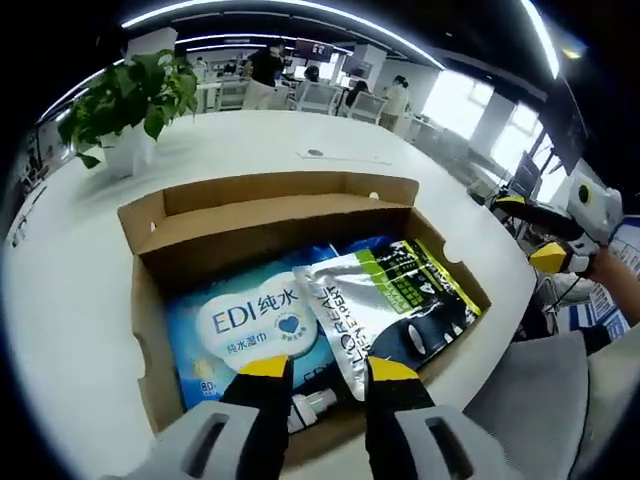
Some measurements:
Tell me the distance from the camera to the spot at column 407, row 103. Answer in meters. Round it.
~2.65 m
Find a black-and-green packet. Give the pixel, then the depth in meters. Don't guess: give "can't see it" if it isn't shown.
column 435, row 285, 0.19 m
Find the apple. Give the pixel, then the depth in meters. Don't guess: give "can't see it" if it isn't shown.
can't see it
Where along the depth axis is the silver pouch at column 350, row 301, counting from the camera? Answer in meters. Round it. Don't guess: give "can't see it" if it isn't shown.
~0.16 m
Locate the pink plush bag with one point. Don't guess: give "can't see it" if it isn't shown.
can't see it
Check if the spot at column 254, row 370 is closer to camera than the spot at column 490, row 159. Reply YES or NO.
YES
